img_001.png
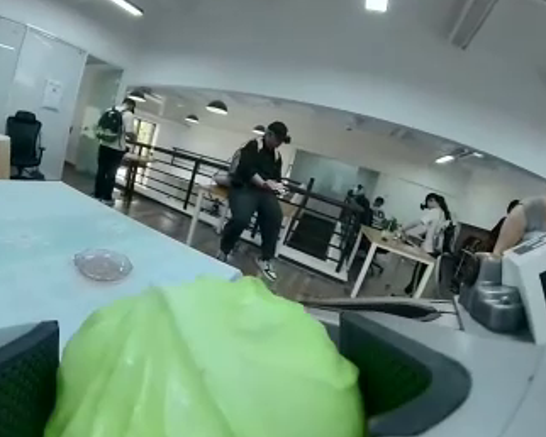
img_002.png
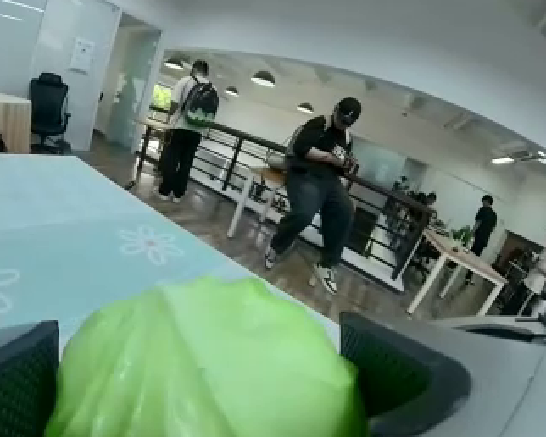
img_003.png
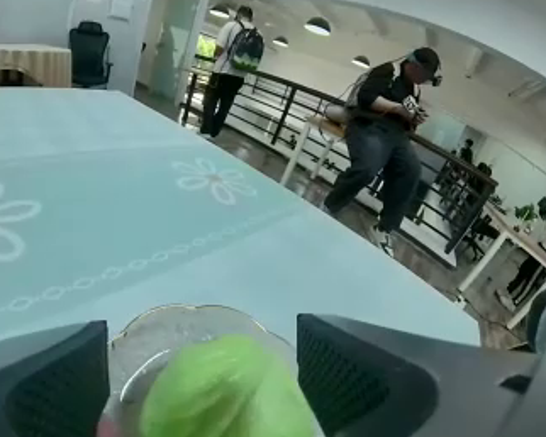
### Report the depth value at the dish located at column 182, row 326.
0.17 m.

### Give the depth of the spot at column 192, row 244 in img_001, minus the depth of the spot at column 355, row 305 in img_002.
0.65 m.

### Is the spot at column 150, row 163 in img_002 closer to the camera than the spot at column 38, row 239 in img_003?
No.

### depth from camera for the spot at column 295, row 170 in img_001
5.03 m.

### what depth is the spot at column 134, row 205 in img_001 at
3.55 m.

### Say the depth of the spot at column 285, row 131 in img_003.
3.68 m.

